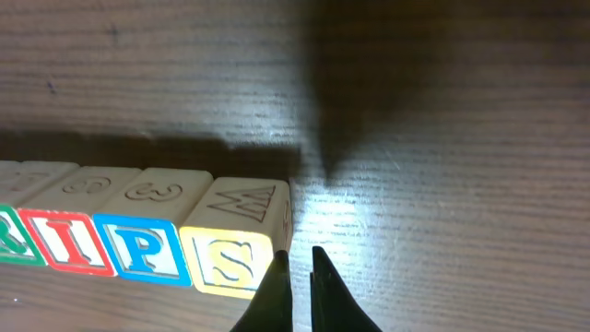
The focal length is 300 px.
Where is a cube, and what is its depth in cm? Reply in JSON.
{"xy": [236, 229], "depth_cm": 8.9}
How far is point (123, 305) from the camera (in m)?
0.17
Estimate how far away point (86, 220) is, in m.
0.10
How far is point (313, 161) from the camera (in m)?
0.11
